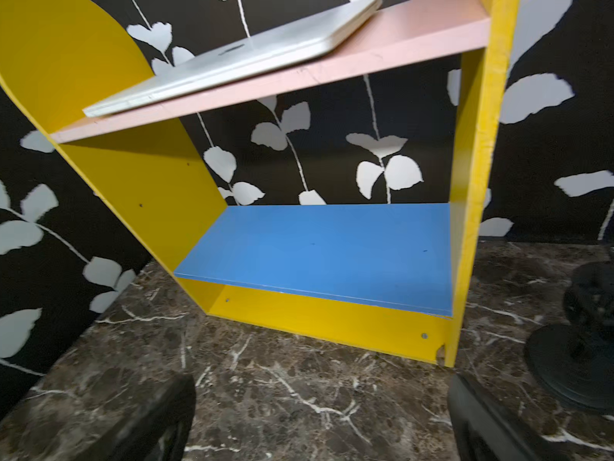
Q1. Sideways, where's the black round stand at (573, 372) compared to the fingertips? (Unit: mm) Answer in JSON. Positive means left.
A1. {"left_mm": -342}

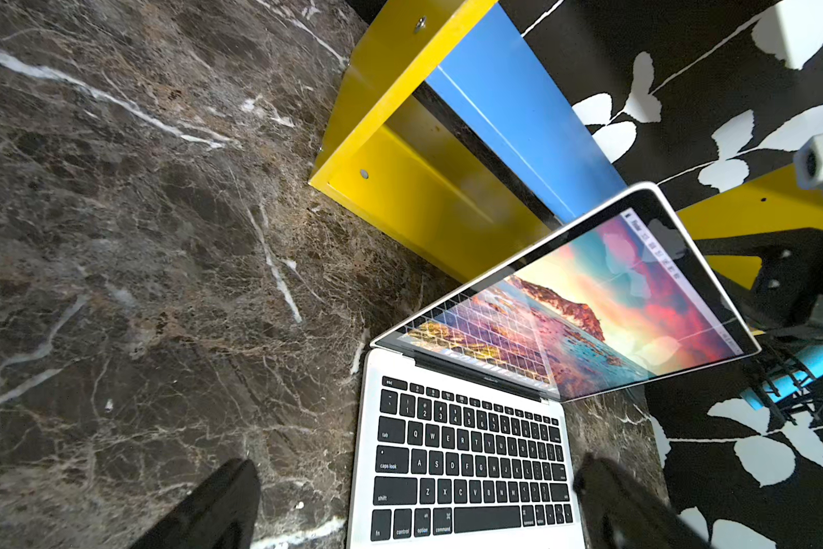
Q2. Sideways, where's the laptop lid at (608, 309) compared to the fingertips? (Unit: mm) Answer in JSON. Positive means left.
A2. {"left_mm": -128}

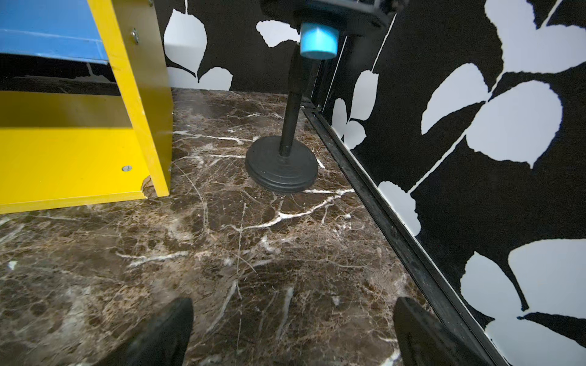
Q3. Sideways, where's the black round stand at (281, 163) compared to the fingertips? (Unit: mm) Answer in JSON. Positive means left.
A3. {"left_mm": 14}

